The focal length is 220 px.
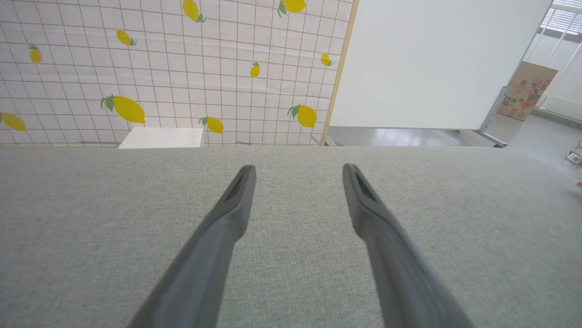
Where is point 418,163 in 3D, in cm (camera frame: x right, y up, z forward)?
(19.8, -1.2, 34.2)

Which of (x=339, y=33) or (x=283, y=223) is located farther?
(x=339, y=33)

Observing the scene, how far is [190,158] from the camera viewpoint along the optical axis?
0.28 meters

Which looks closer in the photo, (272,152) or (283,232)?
(283,232)

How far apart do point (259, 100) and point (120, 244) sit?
2.204 ft

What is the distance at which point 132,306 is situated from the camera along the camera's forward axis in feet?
0.42

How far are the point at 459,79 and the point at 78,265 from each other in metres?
1.47

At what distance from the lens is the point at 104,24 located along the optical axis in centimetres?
56.3

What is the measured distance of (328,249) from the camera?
0.18 metres

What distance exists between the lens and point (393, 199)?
25.0cm

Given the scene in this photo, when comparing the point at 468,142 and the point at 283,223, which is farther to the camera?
the point at 468,142

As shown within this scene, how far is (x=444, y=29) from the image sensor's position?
932 millimetres

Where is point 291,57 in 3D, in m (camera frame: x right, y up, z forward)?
(0.002, 0.324, 0.726)

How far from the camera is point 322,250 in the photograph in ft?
0.59

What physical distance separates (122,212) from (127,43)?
2.068 ft

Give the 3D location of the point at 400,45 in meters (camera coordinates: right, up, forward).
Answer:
(0.466, 0.467, 0.925)

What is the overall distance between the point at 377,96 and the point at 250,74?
627 mm

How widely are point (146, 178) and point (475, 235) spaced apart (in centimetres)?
34.4

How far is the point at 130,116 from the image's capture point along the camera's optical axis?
2.331 feet

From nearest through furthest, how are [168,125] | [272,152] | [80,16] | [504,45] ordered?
[272,152]
[80,16]
[168,125]
[504,45]

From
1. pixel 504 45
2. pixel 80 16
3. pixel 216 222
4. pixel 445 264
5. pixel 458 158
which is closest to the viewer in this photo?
pixel 216 222

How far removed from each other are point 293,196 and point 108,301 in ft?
0.53

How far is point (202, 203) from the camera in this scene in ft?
0.68
